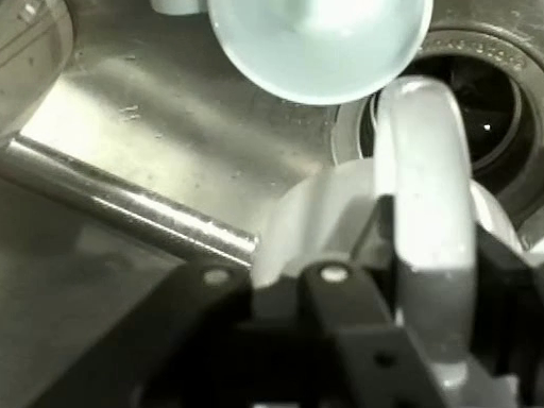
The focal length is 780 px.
What's the camera's distance to the spot at (x=181, y=85)?
Around 404 mm
Which is closer to where the photo was taken from, the spot at (x=248, y=252) or the spot at (x=414, y=100)?
The spot at (x=414, y=100)
depth from camera for the spot at (x=346, y=350)
Around 97 mm
Estimate the distance that separates the spot at (x=329, y=322) and the spot at (x=181, y=85).
Around 310 mm
Guess how far the spot at (x=511, y=274) is from the lens.
Around 135 mm
